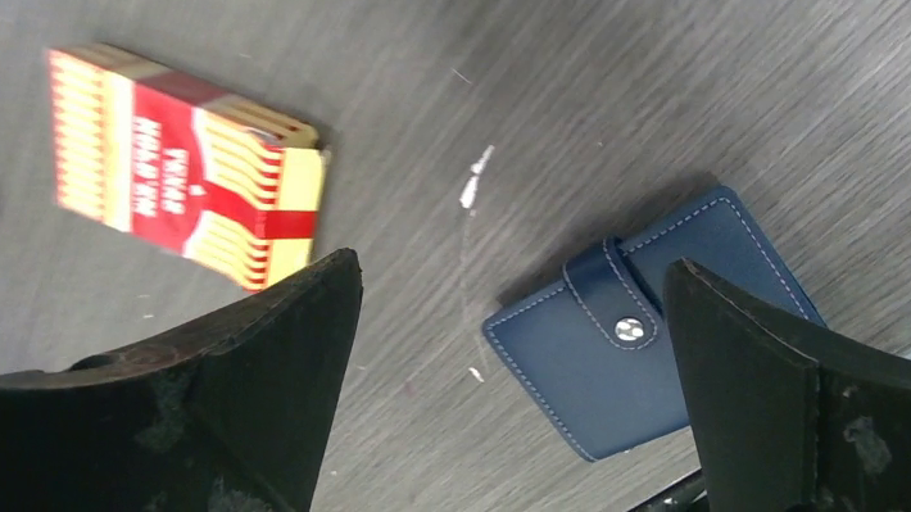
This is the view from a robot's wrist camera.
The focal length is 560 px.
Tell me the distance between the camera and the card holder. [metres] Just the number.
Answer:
0.198
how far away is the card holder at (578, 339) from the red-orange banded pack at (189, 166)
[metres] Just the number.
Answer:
0.154
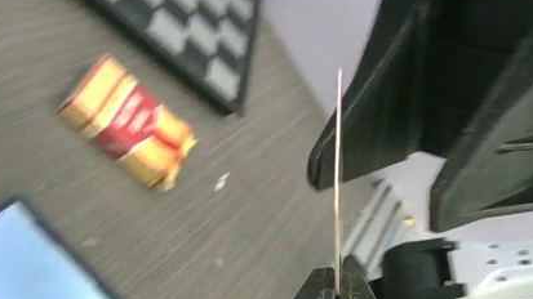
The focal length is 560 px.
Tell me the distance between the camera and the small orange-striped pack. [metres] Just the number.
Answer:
0.439
